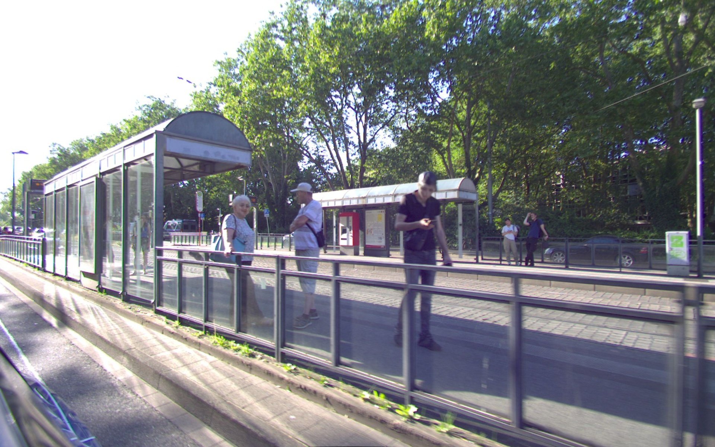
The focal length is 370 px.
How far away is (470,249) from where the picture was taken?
87.4ft

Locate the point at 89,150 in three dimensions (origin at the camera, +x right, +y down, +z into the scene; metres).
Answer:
(-45.20, -12.06, 64.01)

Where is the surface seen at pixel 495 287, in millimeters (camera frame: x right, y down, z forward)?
(3759, 1664, 9705)

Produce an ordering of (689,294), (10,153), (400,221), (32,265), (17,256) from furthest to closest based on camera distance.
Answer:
(10,153) → (17,256) → (32,265) → (689,294) → (400,221)

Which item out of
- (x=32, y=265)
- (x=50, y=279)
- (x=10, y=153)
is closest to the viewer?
(x=50, y=279)

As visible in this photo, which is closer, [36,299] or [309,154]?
[36,299]

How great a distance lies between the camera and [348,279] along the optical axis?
11.6 meters

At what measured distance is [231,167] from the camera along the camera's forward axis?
7106 millimetres

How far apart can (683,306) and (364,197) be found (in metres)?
10.6

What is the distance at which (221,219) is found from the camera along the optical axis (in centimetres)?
438

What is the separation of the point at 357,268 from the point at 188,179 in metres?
7.63

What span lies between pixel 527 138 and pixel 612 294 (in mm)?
25979

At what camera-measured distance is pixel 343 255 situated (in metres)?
17.7

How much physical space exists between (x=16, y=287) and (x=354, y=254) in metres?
11.8

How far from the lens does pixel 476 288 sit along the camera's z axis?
31.4ft

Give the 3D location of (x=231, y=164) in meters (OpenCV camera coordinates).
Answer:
(-2.29, -1.08, 7.06)

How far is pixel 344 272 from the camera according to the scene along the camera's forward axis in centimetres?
1366

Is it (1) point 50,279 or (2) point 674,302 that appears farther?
(1) point 50,279

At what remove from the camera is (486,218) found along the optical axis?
26.9 metres

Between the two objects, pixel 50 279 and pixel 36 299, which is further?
pixel 50 279

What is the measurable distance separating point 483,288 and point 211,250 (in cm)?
727

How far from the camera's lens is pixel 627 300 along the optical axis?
8271 mm

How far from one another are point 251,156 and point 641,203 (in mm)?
25510
